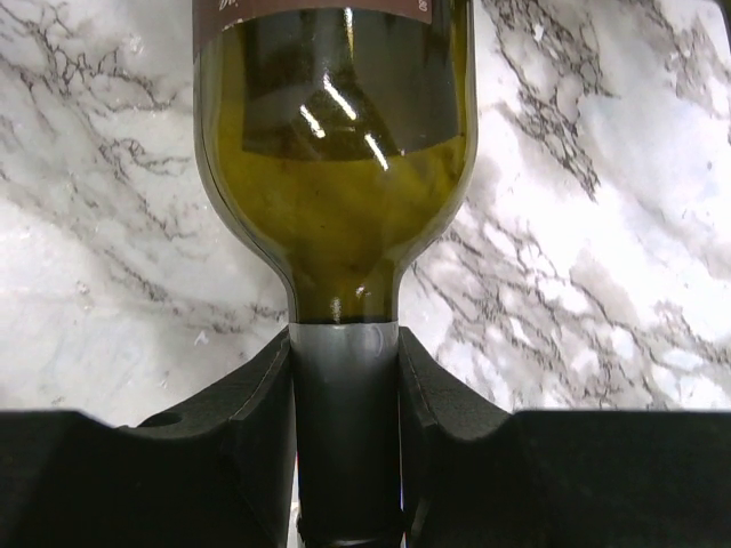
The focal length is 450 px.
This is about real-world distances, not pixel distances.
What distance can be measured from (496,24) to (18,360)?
268mm

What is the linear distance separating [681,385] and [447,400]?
0.814 ft

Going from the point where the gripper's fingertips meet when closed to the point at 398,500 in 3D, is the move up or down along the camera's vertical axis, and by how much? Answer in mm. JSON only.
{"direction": "down", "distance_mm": 38}

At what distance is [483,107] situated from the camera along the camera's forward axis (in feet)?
0.737

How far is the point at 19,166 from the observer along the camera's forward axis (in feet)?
0.591

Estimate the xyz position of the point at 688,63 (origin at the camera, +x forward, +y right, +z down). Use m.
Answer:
(0.252, 0.181, -0.123)

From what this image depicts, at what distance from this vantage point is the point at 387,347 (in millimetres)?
116

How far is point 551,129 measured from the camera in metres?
0.234

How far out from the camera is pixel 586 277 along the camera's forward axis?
9.58 inches

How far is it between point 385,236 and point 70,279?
0.496 feet

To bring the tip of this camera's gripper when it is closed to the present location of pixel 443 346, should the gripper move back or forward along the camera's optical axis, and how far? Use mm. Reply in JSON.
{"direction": "forward", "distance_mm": 77}

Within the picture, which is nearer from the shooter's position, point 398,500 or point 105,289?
point 398,500

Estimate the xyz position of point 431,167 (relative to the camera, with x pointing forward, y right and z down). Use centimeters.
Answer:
(11.0, 1.5, -2.8)

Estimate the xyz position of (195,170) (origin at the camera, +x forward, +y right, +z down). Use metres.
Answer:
(0.195, -0.076, -0.048)

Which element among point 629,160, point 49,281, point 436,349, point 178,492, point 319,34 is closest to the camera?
point 178,492

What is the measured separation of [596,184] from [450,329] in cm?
11.4

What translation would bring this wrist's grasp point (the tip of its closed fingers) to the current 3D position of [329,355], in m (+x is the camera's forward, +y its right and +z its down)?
(-0.038, -0.003, 0.000)

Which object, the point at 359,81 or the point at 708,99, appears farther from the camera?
the point at 708,99

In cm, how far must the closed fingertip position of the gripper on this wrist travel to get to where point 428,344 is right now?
8.5

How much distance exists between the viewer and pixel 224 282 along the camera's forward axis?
201mm

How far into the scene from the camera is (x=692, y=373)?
263 millimetres

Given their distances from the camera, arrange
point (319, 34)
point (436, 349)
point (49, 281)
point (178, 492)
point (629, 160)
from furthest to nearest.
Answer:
point (629, 160) → point (436, 349) → point (49, 281) → point (319, 34) → point (178, 492)

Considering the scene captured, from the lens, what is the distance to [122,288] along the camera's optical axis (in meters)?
0.191

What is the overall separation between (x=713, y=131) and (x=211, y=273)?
0.290 metres

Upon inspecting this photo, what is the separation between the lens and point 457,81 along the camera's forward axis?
0.386 ft

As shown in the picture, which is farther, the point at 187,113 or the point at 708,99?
the point at 708,99

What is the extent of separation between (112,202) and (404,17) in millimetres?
147
